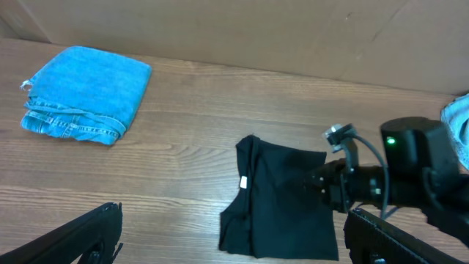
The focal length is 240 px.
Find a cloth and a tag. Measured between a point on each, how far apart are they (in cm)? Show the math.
Cloth: at (86, 91), depth: about 53.9 cm
Tag: at (243, 184), depth: about 55.2 cm
Gap in the image plane: about 41.7 cm
Depth gap = 55.2 - 53.9 = 1.3 cm
Straight-line distance = sqrt(gap in the image plane^2 + depth gap^2) = sqrt(41.7^2 + 1.3^2) = 41.7 cm
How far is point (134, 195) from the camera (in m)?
0.518
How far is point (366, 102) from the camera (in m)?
0.712
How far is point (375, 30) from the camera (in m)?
0.559
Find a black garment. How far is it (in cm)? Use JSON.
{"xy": [277, 224], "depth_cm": 51.0}
